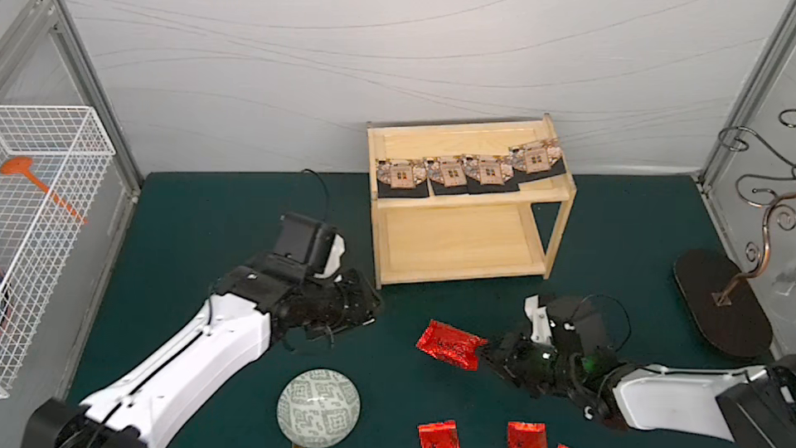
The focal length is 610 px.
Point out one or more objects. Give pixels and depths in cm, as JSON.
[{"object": "copper glass holder stand", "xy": [725, 299], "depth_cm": 102.5}, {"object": "wooden two-tier shelf", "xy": [509, 236], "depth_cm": 112.4}]
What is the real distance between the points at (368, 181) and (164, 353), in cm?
47.2
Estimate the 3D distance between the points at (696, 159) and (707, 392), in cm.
82.4
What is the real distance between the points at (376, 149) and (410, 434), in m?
0.441
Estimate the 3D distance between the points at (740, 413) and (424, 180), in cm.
55.7
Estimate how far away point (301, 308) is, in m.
0.632
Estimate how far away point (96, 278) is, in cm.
113.7
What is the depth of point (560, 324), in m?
0.748
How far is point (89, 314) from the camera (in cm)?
109.3
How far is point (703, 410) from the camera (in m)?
0.562
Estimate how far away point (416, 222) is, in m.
1.148
